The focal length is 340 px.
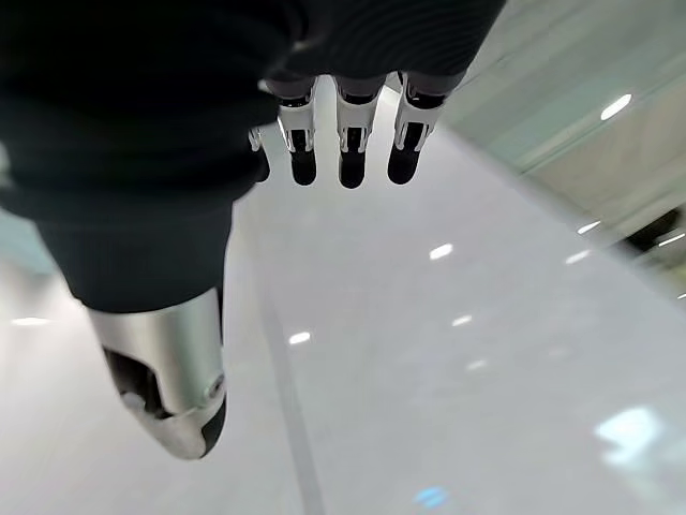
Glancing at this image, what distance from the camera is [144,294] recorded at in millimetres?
55

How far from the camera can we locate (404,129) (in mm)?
149

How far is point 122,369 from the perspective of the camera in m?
0.06

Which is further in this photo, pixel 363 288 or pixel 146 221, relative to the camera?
pixel 363 288

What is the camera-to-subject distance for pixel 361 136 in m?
0.17

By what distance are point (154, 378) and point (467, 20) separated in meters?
0.09

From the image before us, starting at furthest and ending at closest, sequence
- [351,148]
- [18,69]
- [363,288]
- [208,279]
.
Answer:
[363,288], [351,148], [208,279], [18,69]

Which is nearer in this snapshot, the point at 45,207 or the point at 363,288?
the point at 45,207

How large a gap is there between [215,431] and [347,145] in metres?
0.15

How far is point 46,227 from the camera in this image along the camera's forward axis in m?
0.05

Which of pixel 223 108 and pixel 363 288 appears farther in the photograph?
pixel 363 288

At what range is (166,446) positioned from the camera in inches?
3.38

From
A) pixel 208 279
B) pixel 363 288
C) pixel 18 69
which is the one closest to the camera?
pixel 18 69

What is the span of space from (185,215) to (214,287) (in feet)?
0.06

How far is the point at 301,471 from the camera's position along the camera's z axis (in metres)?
0.47

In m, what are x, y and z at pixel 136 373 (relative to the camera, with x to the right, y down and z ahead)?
(-0.035, 0.019, 0.063)

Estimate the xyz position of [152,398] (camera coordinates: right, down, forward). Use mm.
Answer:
(-34, 25, 67)

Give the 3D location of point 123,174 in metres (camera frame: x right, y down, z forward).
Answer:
(-0.026, -0.013, 0.044)

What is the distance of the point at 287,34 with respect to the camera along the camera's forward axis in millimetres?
56

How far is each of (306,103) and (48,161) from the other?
4.37 inches

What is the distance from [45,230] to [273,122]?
1.63 inches

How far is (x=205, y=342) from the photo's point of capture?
66 mm
